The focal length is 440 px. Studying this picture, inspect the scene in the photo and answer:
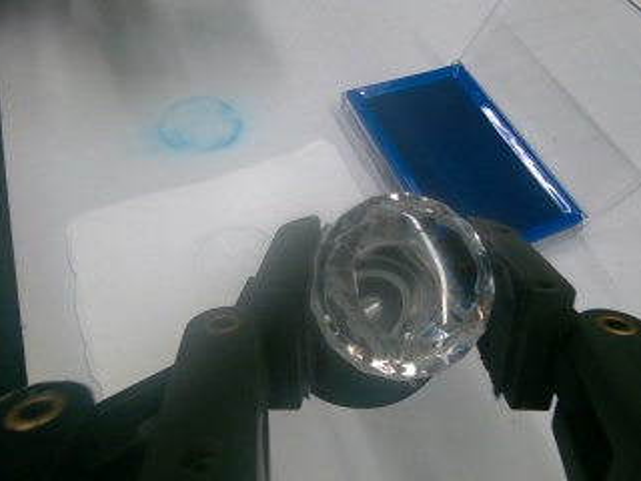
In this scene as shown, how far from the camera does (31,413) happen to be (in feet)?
0.20

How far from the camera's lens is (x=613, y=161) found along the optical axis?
26.4 cm

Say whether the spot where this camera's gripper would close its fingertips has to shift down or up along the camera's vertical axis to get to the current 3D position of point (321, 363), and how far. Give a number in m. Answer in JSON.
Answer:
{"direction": "down", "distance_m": 0.017}

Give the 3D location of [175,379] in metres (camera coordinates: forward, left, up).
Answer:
(0.064, 0.021, -0.020)

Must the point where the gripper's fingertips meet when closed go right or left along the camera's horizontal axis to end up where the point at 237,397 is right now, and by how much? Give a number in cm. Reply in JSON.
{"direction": "left", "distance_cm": 3.0}

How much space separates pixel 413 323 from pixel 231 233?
16.1 cm

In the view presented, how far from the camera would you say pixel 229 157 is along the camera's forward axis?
0.26 metres

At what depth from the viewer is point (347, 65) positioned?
30.1cm

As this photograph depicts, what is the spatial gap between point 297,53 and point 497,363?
0.28 meters

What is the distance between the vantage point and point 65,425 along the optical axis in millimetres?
59

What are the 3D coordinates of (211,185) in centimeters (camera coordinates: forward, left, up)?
(24.7, 6.0, 3.1)

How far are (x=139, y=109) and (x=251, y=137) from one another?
72mm

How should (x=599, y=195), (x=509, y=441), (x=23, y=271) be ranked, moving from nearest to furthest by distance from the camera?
(x=509, y=441) → (x=23, y=271) → (x=599, y=195)

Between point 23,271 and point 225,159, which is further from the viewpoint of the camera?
point 225,159

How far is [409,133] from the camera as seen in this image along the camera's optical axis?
0.826 feet

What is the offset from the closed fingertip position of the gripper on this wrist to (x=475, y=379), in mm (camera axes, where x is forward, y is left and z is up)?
(84, -53, -56)

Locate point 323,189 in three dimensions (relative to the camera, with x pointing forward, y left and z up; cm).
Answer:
(24.7, -0.2, 2.9)

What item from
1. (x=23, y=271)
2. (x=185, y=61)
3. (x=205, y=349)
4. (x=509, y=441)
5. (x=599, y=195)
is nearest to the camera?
(x=205, y=349)

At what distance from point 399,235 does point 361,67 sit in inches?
9.53

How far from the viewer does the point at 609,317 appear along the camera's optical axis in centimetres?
6.9

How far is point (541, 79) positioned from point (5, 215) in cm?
35.2

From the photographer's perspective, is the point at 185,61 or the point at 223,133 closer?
the point at 223,133

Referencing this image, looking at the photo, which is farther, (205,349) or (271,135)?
(271,135)

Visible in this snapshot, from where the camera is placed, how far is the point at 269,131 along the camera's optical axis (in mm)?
268

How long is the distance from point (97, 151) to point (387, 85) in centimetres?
17.5

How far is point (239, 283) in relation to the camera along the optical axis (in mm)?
217

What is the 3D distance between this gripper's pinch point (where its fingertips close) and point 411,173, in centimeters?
13.8
